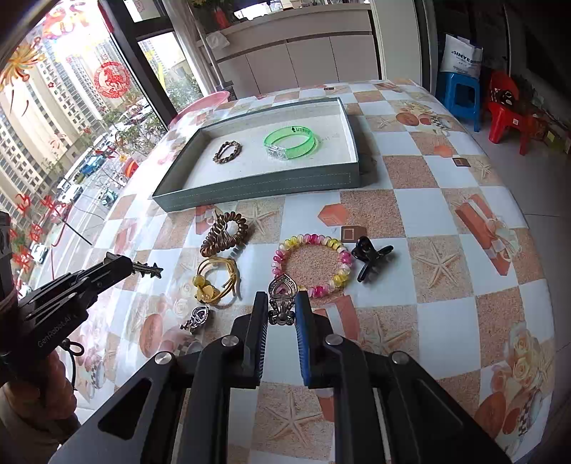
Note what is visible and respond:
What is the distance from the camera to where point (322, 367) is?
66 millimetres

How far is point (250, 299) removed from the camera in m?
0.197

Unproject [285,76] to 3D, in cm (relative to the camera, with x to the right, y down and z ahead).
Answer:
(4.2, -116.3, 119.8)

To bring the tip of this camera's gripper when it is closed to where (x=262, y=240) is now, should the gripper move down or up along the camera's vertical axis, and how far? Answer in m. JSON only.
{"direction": "up", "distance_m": 0.040}

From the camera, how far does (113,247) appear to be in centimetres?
30.5

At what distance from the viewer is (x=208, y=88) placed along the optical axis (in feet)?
4.184

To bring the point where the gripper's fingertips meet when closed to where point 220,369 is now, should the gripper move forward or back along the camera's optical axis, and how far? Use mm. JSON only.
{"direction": "back", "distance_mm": 70}

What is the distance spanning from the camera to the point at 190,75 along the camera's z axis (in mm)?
1202

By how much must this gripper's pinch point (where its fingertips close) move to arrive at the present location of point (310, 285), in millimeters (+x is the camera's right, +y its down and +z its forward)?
(26, 0, 61)

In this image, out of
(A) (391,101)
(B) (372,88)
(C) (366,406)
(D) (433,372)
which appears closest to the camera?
(C) (366,406)

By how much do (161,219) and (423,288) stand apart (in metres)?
0.353

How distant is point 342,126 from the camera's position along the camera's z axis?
31.4 cm

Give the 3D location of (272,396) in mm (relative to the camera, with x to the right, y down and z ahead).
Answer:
(-6, 121, 144)

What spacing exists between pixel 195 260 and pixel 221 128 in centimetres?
29.8

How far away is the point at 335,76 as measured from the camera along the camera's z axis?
3.741ft

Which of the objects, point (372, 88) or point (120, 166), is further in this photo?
point (120, 166)

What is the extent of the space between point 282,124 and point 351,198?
0.755 ft

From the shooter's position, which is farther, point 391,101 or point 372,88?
point 372,88

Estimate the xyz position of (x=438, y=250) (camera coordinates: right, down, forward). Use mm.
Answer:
(149, 7, 168)

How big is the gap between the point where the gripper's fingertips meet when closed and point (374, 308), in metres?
0.084

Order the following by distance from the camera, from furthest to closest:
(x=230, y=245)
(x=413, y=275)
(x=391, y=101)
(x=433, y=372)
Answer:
(x=391, y=101)
(x=230, y=245)
(x=413, y=275)
(x=433, y=372)

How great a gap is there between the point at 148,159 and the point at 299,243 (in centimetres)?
47.8

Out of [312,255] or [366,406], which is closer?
[366,406]

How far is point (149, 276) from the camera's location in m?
0.250

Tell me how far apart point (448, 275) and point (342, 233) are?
113 millimetres

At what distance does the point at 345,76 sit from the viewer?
3.687ft

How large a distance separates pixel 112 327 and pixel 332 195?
33.6 centimetres
